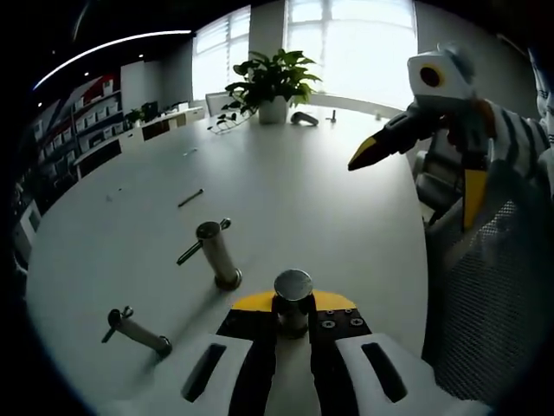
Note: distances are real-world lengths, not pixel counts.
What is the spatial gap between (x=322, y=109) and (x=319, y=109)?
2.4 centimetres

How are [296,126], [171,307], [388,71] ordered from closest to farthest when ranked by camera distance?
[171,307] < [296,126] < [388,71]

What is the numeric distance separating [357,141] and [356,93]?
1.848m

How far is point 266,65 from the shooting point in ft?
1.945

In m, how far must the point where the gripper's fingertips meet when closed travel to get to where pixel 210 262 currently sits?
0.070

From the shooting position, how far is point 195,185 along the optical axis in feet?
0.972

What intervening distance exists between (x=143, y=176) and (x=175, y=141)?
316 mm

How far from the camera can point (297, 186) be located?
29.6 centimetres

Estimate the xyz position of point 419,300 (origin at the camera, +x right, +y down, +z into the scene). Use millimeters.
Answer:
(129, 88, 134)

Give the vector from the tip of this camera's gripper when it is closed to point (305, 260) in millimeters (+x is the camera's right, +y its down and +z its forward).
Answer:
(12, -9, 65)

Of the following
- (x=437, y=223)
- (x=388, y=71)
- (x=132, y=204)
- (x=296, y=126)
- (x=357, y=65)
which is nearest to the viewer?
(x=437, y=223)

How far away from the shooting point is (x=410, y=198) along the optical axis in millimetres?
279

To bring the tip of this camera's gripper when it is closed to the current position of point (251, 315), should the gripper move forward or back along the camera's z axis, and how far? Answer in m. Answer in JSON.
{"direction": "back", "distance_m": 0.038}

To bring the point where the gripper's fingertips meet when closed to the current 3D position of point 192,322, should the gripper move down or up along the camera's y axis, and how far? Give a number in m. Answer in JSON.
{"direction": "down", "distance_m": 0.036}

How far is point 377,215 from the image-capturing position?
241 mm

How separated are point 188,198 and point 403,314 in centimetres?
31.9

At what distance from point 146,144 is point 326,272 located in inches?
36.76

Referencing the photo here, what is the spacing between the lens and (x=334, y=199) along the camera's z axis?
10.54 inches

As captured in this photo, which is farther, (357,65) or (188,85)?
(188,85)

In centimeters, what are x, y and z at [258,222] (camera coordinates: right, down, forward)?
(-3.9, 1.3, 22.5)

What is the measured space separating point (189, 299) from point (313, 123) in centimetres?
77.4

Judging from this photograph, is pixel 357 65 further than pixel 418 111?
Yes

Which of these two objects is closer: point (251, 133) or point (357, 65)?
point (251, 133)

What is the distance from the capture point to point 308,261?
7.06 inches

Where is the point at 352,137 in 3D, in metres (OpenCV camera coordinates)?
(0.227, -0.268, 0.596)

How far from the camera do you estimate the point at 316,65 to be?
180.9 centimetres

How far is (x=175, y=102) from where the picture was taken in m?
3.414
